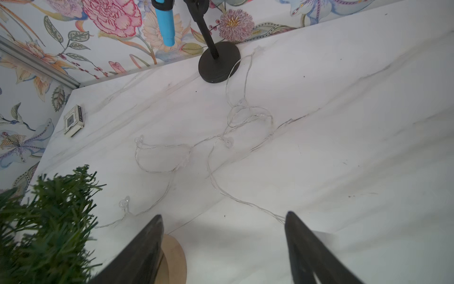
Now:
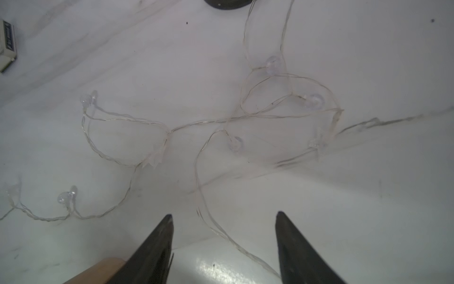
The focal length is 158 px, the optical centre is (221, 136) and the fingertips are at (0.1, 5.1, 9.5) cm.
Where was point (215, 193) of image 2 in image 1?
[220, 174]
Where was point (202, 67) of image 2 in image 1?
[205, 111]
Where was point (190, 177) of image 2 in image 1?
[205, 169]
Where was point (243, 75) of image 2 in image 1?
[228, 111]
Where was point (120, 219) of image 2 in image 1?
[162, 207]
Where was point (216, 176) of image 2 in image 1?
[220, 165]
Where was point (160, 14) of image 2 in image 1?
[180, 89]
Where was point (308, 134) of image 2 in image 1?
[263, 132]
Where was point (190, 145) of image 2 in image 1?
[204, 151]
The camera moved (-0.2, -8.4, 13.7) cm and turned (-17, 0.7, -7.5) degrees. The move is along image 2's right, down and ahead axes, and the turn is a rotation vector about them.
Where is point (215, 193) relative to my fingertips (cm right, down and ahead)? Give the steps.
Same point in image 1: (220, 174)
Lens distortion: small
With the camera's turn undone = (220, 174) rotated by (17, -0.7, 7.5) degrees = (216, 126)
Parallax in y = 126 - 193 = -67 px
Pixels from centre = 126 - 136 = -10 px
Depth = (focal length * move down - pixels from centre * move ahead) / parallax = (158 * (-8.4) - (-10) * 13.7) / (-67) = (-1327.2 - (-137)) / (-67) = -1190.2 / (-67) = 17.8 cm
Right of the camera ~ -0.7 cm
Down from the camera ~ 6.0 cm
From the fingertips = (right, down, depth) - fingertips = (-0.7, 6.0, 17.8) - (0.1, 5.1, 9.5) = (-0.8, 0.9, 8.3) cm
Between the fingers? no
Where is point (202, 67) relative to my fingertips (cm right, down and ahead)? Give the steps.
Same point in image 1: (205, 111)
Lens distortion: small, but non-square pixels can throw off triangulation
Estimated depth ~ 19.6 cm
Right of the camera ~ -2.4 cm
Down from the camera ~ -7.9 cm
From the fingertips = (right, down, depth) - fingertips = (-2.4, -7.9, 19.6) - (0.1, 5.1, 9.5) = (-2.5, -13.0, 10.1) cm
Between the fingers? no
